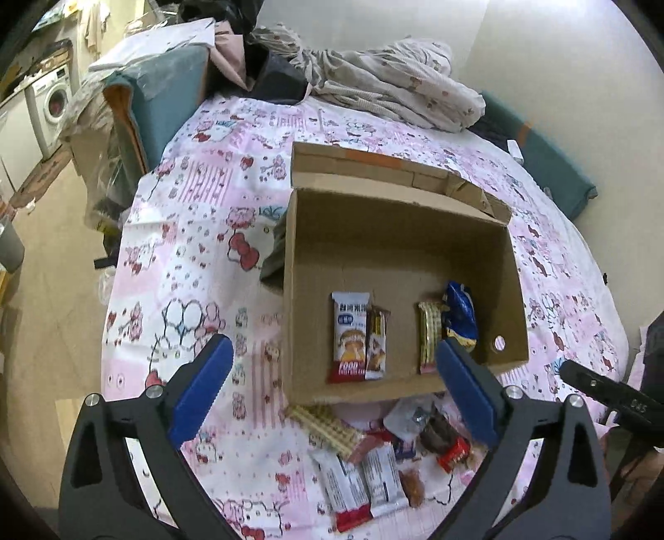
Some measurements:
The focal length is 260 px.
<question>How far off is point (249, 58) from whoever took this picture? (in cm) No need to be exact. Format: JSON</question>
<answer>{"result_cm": 65}</answer>
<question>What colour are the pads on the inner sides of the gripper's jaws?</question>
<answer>Dark blue</answer>
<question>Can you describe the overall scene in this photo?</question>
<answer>A robot gripper reaches over a bed where an open box holds a few packaged snacks, with more snacks lying in front of it. Rumpled bedding and bags are piled at the far end of the bed. A washing machine stands in the background on the left.</answer>
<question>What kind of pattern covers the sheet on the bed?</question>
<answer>It has a cartoon print with kitty characters, bows and hearts.</answer>
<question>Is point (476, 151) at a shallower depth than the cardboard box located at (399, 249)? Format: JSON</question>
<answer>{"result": false}</answer>
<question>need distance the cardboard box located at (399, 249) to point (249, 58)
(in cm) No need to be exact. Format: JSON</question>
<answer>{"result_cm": 87}</answer>
